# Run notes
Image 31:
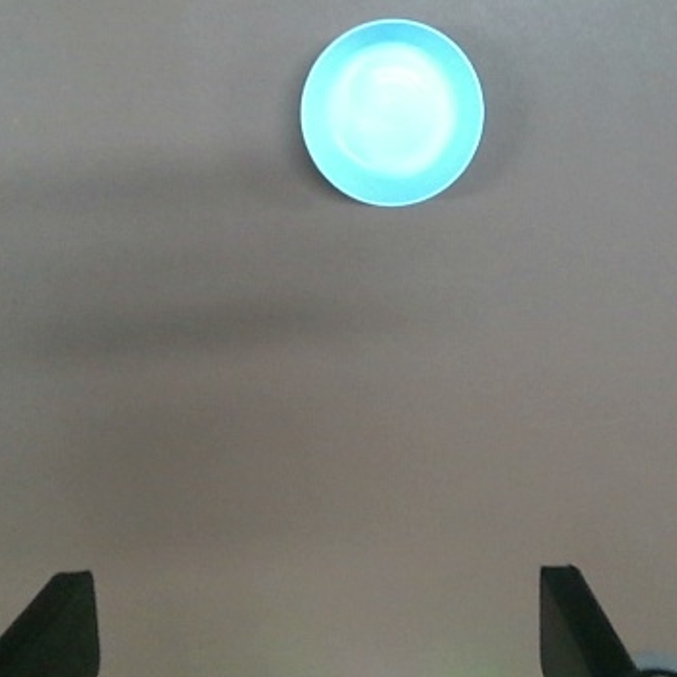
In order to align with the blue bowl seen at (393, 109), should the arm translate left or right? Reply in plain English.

The side of the gripper that the blue bowl seen at (393, 109) is on is the right.

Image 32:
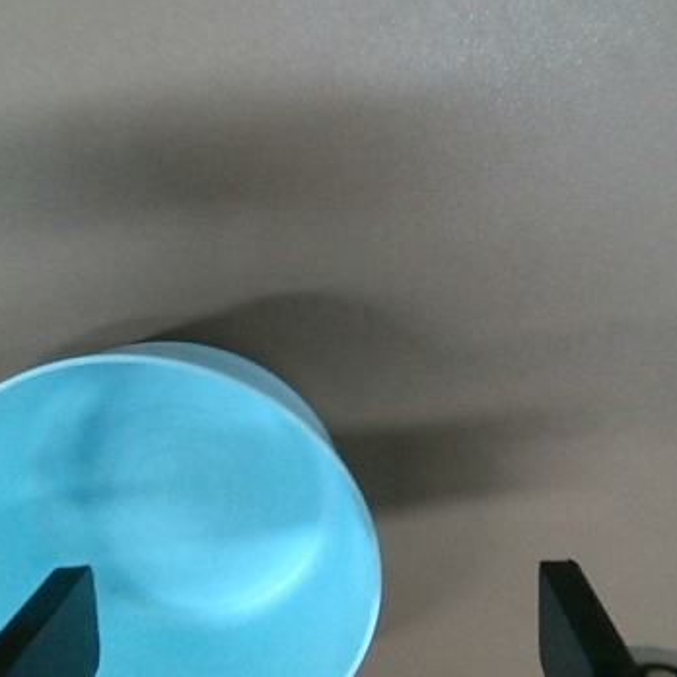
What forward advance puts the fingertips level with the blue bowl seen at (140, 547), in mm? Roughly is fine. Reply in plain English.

The gripper's remaining advance to be level with the blue bowl seen at (140, 547) is 69 mm.

